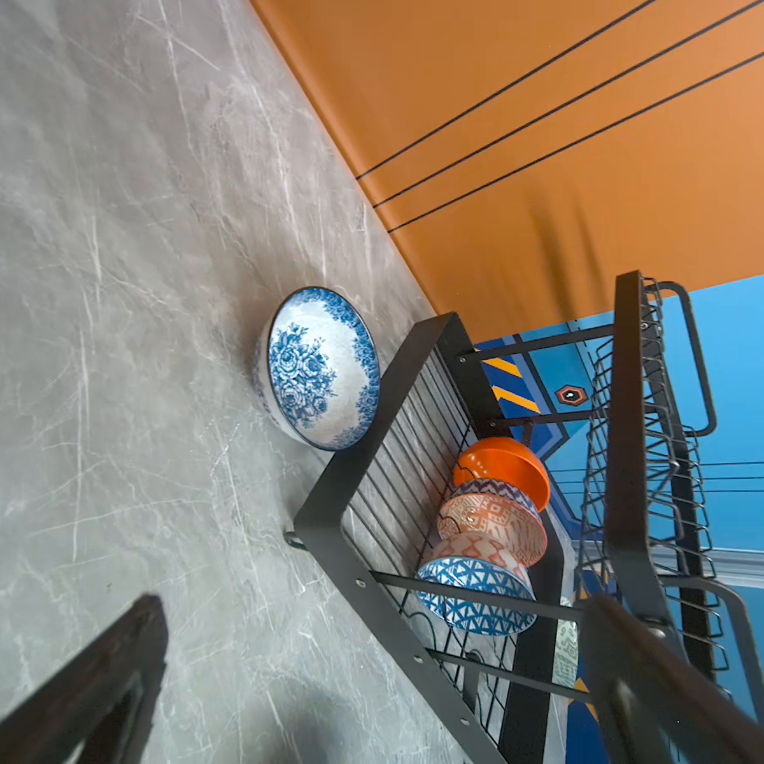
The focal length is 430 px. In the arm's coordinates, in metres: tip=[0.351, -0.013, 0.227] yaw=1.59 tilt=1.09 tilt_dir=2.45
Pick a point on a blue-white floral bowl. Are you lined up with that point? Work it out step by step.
Blue-white floral bowl: at (318, 361)
Spot straight below the gripper: (46, 556)
Gap right in the image ≈ 0.171 m
Gap up in the image ≈ 0.136 m
Image right, in the arm's axes = (cos(yaw), sin(yaw)) = (cos(1.59), sin(1.59)) = (-0.019, 1.000)
Image up, in the arm's axes = (-sin(yaw), cos(yaw)) = (-1.000, -0.019)
Move = gap right × image right + gap up × image up = 0.171 × (-0.019, 1.000) + 0.136 × (-1.000, -0.019) = (-0.139, 0.168) m
Target = tip + move = (0.351, -0.013) + (-0.139, 0.168) = (0.212, 0.155) m
Distance to move = √((-0.139)² + 0.168²) = 0.218 m
Lined up (within 0.02 m)? 0.218 ≥ 0.02, so no
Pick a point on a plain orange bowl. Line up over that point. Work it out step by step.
Plain orange bowl: at (504, 459)
Spot straight below the gripper: (46, 556)
Gap right in the image ≈ 0.406 m
Gap up in the image ≈ 0.066 m
Image right, in the arm's axes = (cos(yaw), sin(yaw)) = (cos(1.59), sin(1.59)) = (-0.019, 1.000)
Image up, in the arm's axes = (-sin(yaw), cos(yaw)) = (-1.000, -0.019)
Move = gap right × image right + gap up × image up = 0.406 × (-0.019, 1.000) + 0.066 × (-1.000, -0.019) = (-0.074, 0.405) m
Target = tip + move = (0.351, -0.013) + (-0.074, 0.405) = (0.277, 0.392) m
Distance to move = √((-0.074)² + 0.405²) = 0.412 m
Lined up before moving (within 0.02 m)? 0.412 ≥ 0.02, so no
